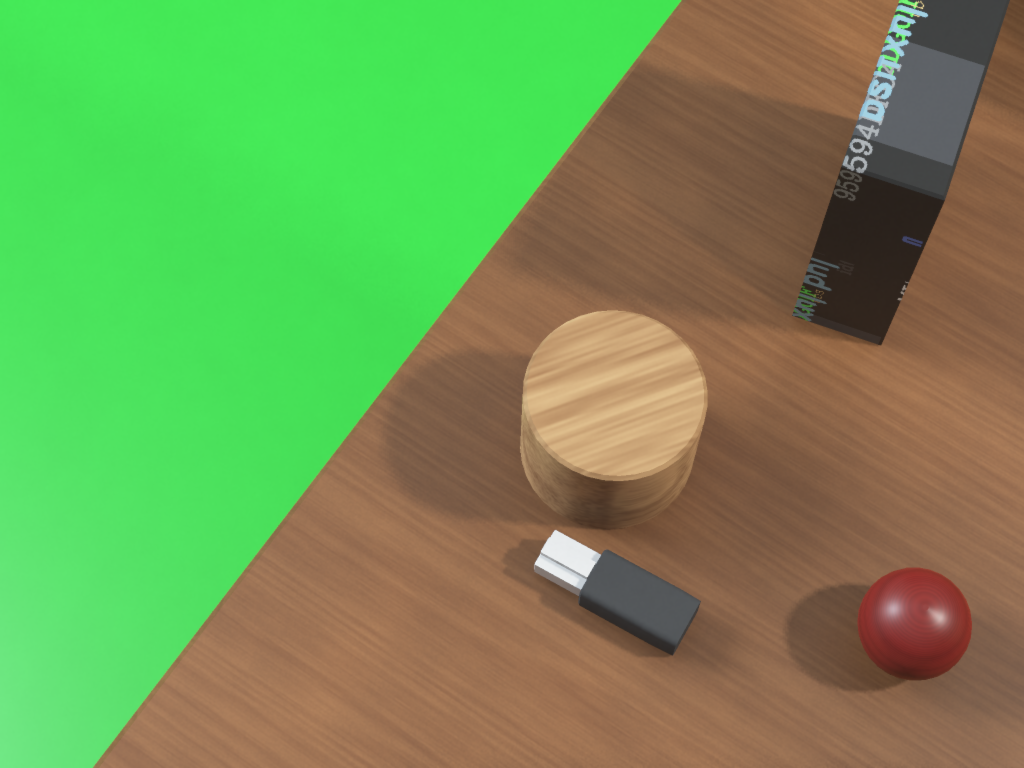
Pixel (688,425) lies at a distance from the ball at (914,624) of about 0.079 meters.
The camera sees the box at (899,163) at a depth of 0.521 meters.
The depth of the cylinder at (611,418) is 0.546 meters.
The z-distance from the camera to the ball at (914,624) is 0.537 meters.
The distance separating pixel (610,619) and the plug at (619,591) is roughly 0.010 meters.
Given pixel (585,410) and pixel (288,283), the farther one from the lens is pixel (288,283).
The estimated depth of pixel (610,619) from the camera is 0.562 meters.
